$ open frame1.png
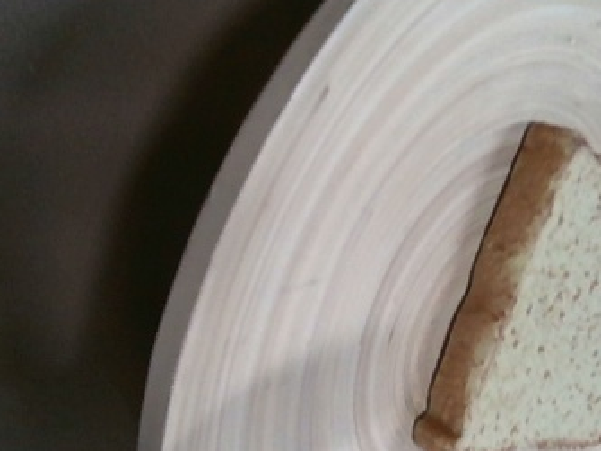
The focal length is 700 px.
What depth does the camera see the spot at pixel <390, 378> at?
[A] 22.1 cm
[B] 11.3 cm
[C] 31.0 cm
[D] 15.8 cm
[A]
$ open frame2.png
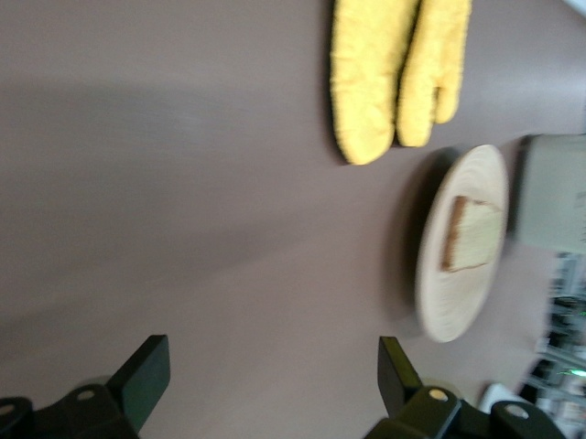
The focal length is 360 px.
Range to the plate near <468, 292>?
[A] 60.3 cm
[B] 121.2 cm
[A]
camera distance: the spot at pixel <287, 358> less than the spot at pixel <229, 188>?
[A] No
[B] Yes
[A]
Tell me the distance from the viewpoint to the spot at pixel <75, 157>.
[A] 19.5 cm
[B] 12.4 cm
[A]
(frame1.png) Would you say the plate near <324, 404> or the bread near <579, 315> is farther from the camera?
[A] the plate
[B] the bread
[B]
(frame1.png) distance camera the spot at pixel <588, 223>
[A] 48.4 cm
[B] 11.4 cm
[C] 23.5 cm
[C]
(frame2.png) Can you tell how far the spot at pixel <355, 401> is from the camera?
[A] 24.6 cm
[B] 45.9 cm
[B]
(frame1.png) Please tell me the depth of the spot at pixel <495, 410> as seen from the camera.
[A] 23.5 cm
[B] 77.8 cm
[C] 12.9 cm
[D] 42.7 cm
[A]
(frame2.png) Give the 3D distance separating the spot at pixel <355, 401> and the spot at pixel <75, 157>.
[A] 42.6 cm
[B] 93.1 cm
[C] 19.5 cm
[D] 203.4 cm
[A]
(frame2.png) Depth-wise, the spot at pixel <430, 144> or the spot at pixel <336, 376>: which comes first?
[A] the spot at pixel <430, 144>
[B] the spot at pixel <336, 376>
[B]
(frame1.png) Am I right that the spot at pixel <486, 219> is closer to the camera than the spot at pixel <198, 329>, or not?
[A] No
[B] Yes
[A]
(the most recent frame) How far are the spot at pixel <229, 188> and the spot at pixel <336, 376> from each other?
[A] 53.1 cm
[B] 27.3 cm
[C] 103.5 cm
[B]
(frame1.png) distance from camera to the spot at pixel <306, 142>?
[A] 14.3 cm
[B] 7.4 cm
[A]
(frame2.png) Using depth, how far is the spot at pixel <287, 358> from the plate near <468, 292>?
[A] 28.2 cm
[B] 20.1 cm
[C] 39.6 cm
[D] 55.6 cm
[C]
